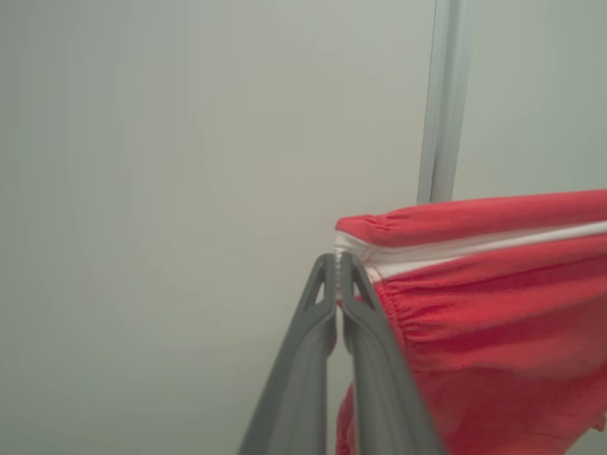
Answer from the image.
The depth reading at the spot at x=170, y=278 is 42.7 cm.
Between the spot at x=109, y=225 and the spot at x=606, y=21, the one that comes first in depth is the spot at x=109, y=225.
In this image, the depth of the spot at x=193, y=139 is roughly 39.8 cm.
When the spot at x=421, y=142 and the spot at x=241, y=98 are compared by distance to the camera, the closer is the spot at x=241, y=98.
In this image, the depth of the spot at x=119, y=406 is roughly 44.3 cm.
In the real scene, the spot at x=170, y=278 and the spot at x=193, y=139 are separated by 18.0 cm, point to point.
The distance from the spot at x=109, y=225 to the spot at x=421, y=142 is 44.5 cm.
